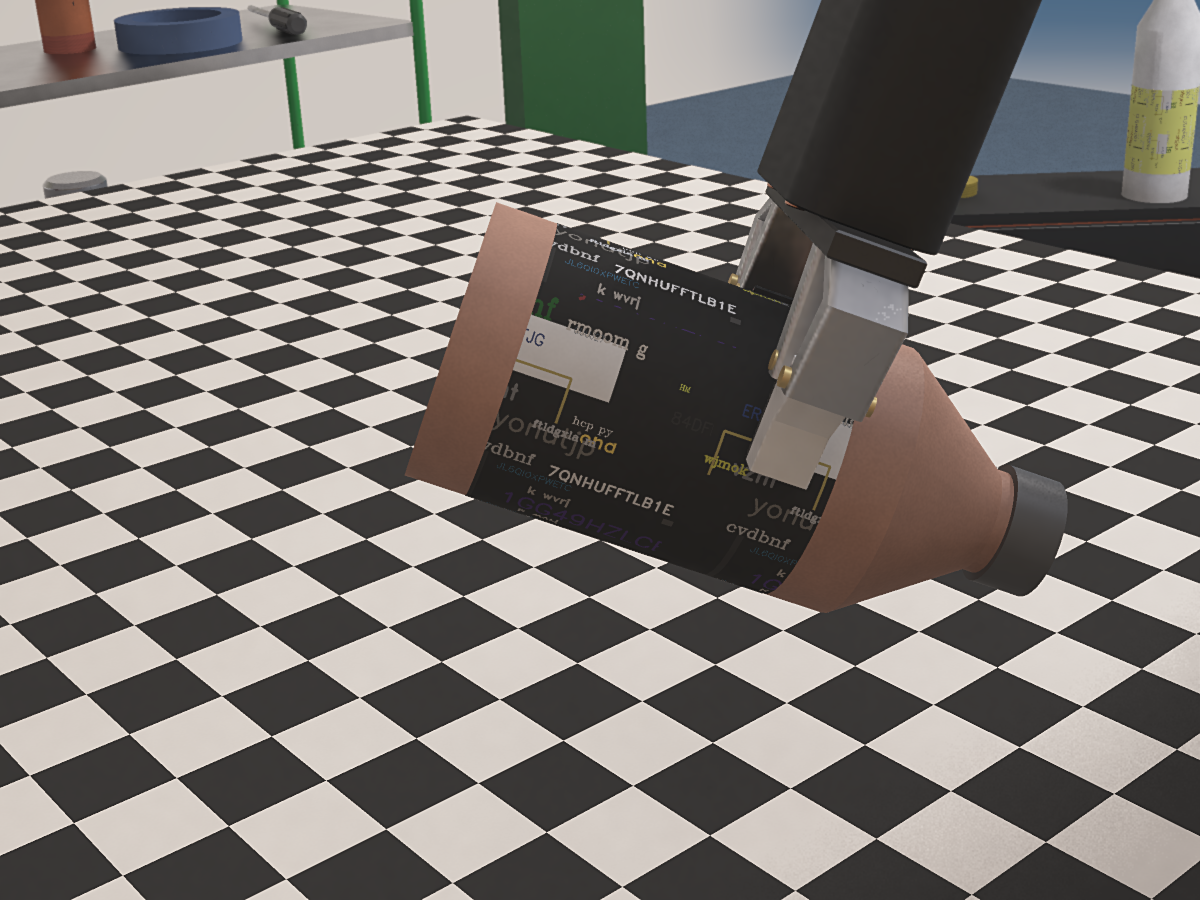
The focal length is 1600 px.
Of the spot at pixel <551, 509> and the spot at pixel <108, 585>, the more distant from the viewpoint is the spot at pixel <108, 585>.
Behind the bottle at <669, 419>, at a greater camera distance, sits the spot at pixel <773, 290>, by 63 mm.
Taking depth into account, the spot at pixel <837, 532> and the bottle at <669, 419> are 46 mm apart.
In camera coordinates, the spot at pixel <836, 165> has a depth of 333 mm.
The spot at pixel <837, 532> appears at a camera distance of 359 mm.
